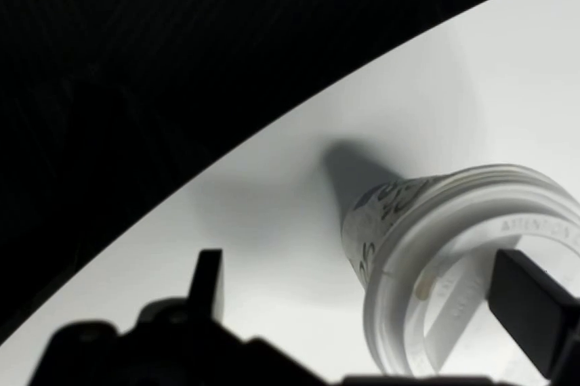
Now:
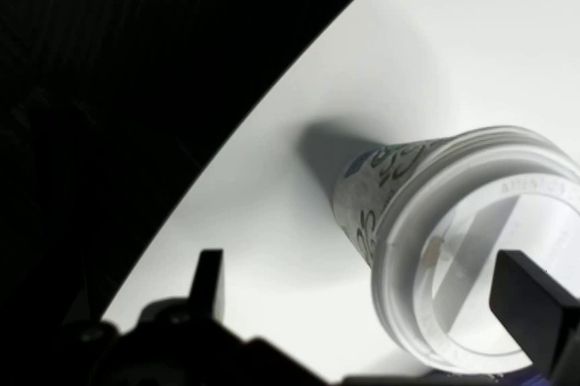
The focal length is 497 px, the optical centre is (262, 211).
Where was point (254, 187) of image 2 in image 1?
[270, 185]
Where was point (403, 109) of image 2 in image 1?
[435, 153]
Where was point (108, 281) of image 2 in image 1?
hidden
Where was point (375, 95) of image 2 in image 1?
[412, 131]
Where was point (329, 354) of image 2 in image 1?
out of view
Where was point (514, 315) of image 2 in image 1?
on the gripper
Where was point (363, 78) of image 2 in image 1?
[404, 112]
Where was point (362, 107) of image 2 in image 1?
[396, 139]
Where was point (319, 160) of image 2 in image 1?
[340, 178]
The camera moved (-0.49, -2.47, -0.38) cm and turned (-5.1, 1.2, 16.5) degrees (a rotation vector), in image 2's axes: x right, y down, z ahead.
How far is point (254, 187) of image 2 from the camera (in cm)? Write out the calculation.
Match in image 1: (270, 185)
Lens distortion: small
With the camera's turn undone = (270, 185) rotated by (5.1, -1.2, -16.5) degrees = (246, 141)
Shift in y = 141 - 187 = -46 px
Pixels from centre = 141 - 211 = -70 px
Depth = (focal length × move down - pixels from centre × move ahead) / shift = (497 × (-2.47) - (-70) × (-0.38)) / (-46) = (-1227.59 - 26.6) / (-46) = -1254.19 / (-46) = 27.3 cm
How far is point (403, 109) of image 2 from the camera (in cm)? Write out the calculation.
Match in image 1: (435, 153)
Lens distortion: small
With the camera's turn undone = (435, 153) rotated by (5.1, -1.2, -16.5) degrees = (396, 63)
Shift in y = 63 - 109 = -46 px
Pixels from centre = 63 - 211 = -148 px
Depth = (focal length × move down - pixels from centre × move ahead) / shift = (497 × (-2.47) - (-148) × (-0.38)) / (-46) = (-1227.59 - 56.24) / (-46) = -1283.83 / (-46) = 27.9 cm
